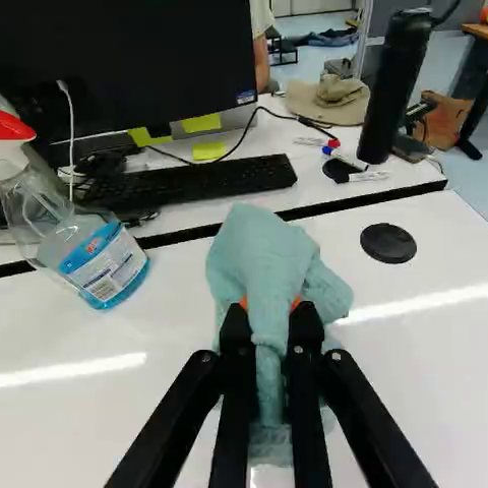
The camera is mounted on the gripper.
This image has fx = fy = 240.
Given a 64 millimeters finger opening, is the round black grommet too wide?
Answer: Yes.
If the robot picked up the round black grommet, would it need to carry it left or right to reach the keyboard at (199,187)?
Answer: left
